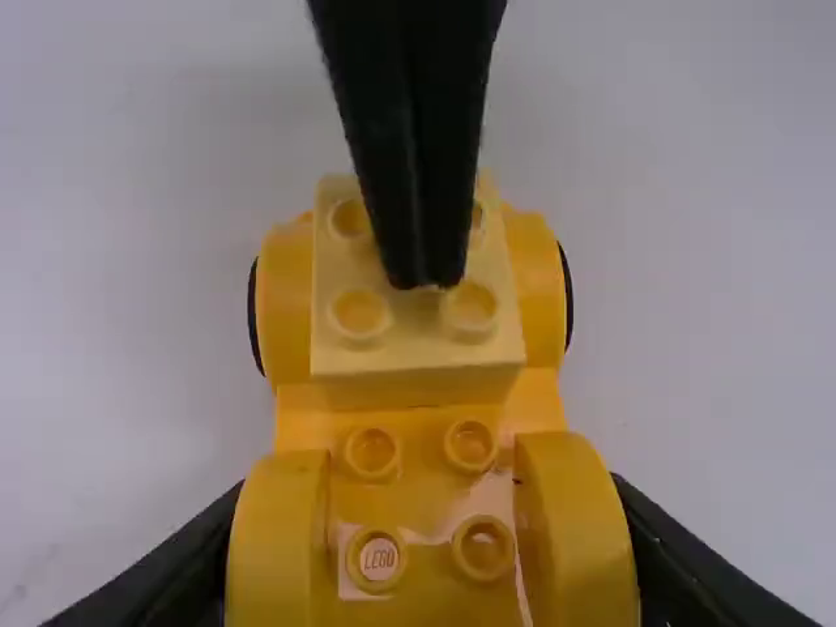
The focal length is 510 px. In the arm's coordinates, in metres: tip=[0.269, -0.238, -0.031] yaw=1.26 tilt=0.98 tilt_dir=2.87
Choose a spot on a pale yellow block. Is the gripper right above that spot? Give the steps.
Pale yellow block: at (418, 319)
Going straight down, the gripper lands at: (431, 503)
Offset right in the image ≈ 0.000 m
Offset up in the image ≈ 0.021 m
Image right, in the arm's axes = (cos(yaw), sin(yaw)) = (cos(1.26), sin(1.26)) = (0.306, 0.952)
Image up, in the arm's axes = (-sin(yaw), cos(yaw)) = (-0.952, 0.306)
Move = offset right · image right + offset up · image up = 0.000 · (0.306, 0.952) + 0.021 · (-0.952, 0.306) = (-0.020, 0.006) m
Target = tip + move = (0.269, -0.238) + (-0.020, 0.006) = (0.249, -0.232) m
Distance to move = √((-0.020)² + 0.006²) = 0.021 m
Lined up (within 0.02 m)? 0.021 ≥ 0.02, so no
